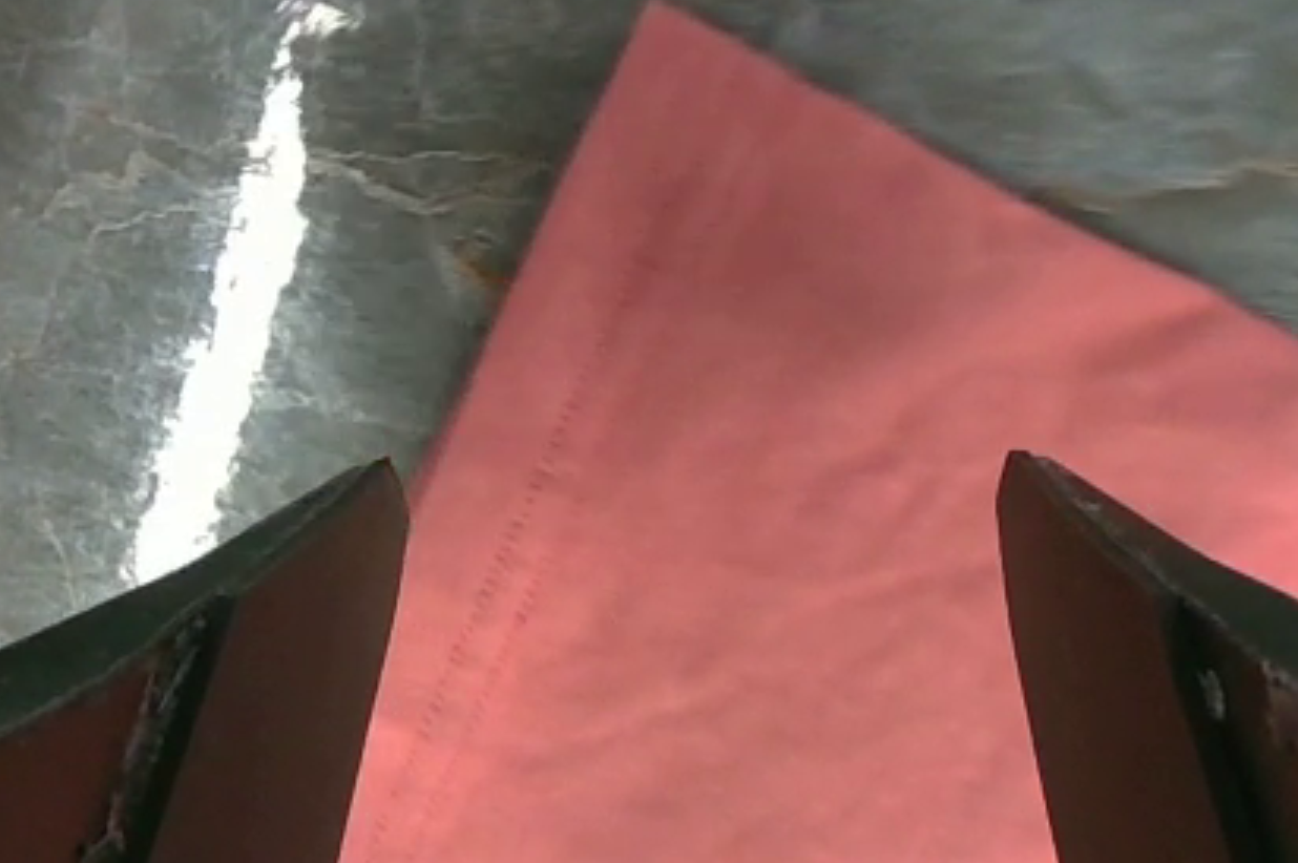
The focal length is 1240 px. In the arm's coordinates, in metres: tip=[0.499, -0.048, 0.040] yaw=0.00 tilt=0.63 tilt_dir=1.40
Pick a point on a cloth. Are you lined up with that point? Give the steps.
Cloth: at (697, 823)
Spot straight below the gripper: (676, 426)
Offset right in the image ≈ 0.002 m
Offset up in the image ≈ -0.068 m
Image right, in the arm's axes = (cos(yaw), sin(yaw)) = (cos(0.00), sin(0.00)) = (1.000, 0.000)
Image up, in the arm's axes = (-sin(yaw), cos(yaw)) = (0.000, 1.000)
Move = offset right × image right + offset up × image up = 0.002 × (1.000, 0.000) + (-0.068) × (0.000, 1.000) = (0.002, -0.068) m
New position = tip + move = (0.499, -0.048) + (0.002, -0.068) = (0.501, -0.116) m
Distance to move = √(0.002² + (-0.068)²) = 0.068 m
Lined up (within 0.02 m)? 0.068 ≥ 0.02, so no
